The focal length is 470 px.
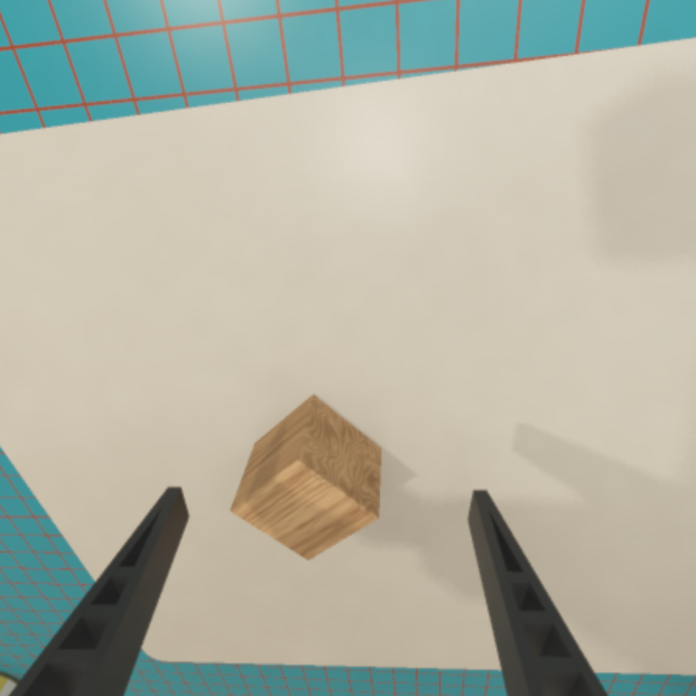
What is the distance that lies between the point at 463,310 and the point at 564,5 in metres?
0.093

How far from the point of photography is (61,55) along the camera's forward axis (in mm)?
146

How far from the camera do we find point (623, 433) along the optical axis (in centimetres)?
20.0

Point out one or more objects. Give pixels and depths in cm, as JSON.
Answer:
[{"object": "block", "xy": [310, 480], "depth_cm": 17.1}]

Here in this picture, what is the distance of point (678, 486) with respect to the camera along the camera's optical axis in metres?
0.213

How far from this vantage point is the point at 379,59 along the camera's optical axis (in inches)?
5.50

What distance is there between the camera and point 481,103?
5.61 inches

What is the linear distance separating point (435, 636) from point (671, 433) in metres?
0.196

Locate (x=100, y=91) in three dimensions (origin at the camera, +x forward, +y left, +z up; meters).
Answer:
(0.151, 0.077, 0.080)

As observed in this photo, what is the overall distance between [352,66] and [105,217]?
3.92 inches

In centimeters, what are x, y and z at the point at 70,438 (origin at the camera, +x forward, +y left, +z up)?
(23.1, 13.6, -4.4)

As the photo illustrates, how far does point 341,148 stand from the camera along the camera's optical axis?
0.152 metres

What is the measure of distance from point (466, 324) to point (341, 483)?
0.077m

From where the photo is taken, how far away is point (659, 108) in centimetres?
13.9

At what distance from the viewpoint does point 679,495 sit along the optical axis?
0.216m
